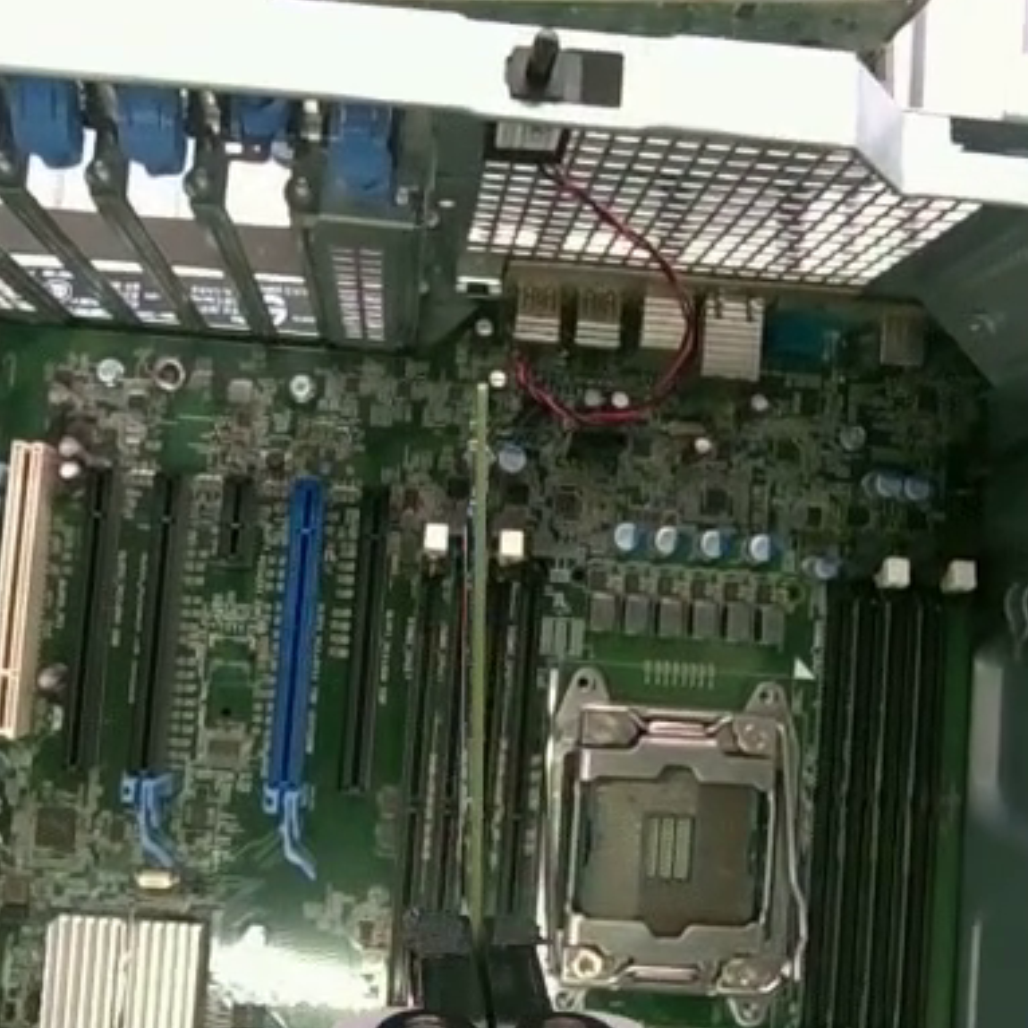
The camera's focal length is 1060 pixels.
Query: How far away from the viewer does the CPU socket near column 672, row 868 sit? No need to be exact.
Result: Estimated at 32 cm.
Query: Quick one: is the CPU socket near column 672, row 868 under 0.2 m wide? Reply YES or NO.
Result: YES
